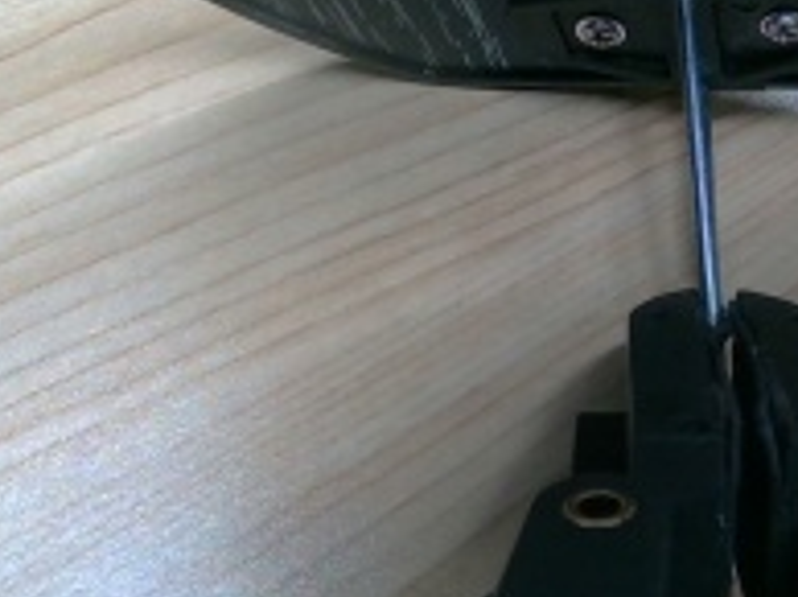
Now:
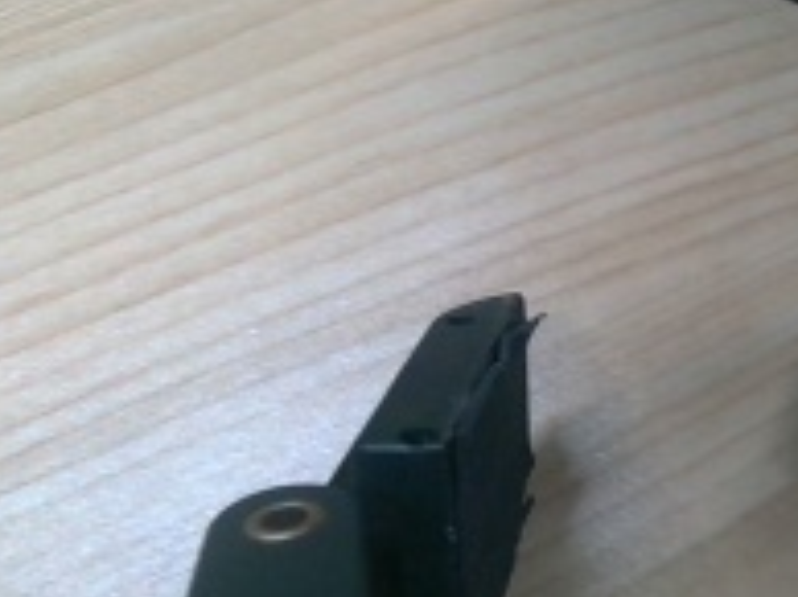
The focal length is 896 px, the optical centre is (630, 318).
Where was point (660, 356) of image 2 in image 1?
[330, 422]
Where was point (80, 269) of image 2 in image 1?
out of view
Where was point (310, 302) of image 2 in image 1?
out of view
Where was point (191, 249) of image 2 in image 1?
out of view
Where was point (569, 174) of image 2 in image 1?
[247, 236]
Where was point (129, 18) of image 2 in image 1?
out of view
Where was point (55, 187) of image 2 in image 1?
out of view
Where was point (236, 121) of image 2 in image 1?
out of view
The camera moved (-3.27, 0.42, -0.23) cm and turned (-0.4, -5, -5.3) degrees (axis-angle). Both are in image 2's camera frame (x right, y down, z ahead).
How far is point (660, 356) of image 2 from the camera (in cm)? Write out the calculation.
Match in image 1: (330, 422)
Lens distortion: small
Without the rotation = (330, 422) rotated by (0.4, 5, 5.3) degrees = (407, 389)
Shift in x = 407 - 660 = -253 px
Pixels from centre = 407 - 630 = -223 px
Depth = (focal length · move right - pixels from centre · move ahead) / shift = (896 · (-3.27) - (-223) · (-0.23)) / (-253) = (-2929.92 - 51.29) / (-253) = -2981.21 / (-253) = 11.8 cm
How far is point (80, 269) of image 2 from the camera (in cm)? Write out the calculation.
Match in image 1: out of view, so can't triangulate
Depth ≈ 12.3 cm
